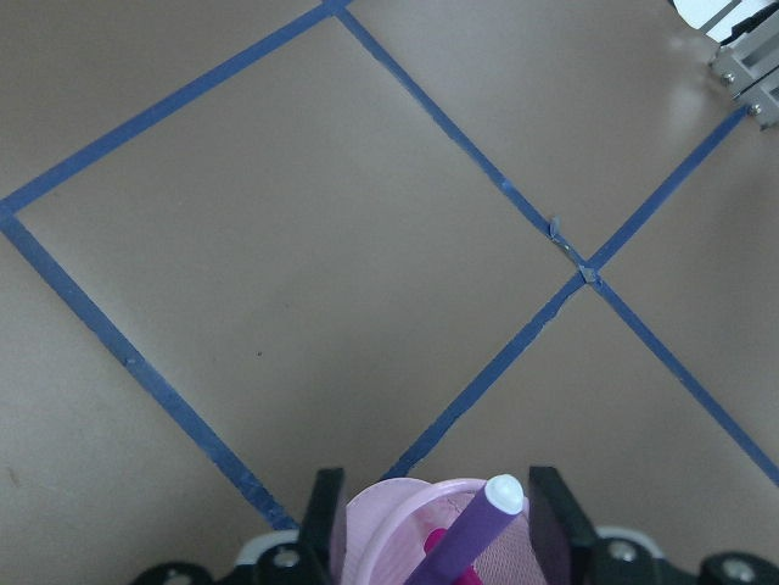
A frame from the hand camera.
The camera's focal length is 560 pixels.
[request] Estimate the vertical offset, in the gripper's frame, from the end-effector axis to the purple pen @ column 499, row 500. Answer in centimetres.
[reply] 2.0 down
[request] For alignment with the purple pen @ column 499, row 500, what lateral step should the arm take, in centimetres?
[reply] 2.5 to the right
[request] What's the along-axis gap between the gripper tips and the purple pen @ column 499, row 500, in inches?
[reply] 1.5
